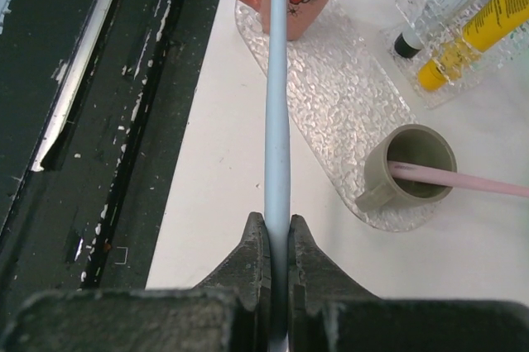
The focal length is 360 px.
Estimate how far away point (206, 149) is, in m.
0.30
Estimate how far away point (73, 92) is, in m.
0.28
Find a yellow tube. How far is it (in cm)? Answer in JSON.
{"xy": [520, 0], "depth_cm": 26.2}
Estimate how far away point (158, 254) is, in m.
0.27
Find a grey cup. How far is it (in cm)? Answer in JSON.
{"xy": [415, 145], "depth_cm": 30.4}
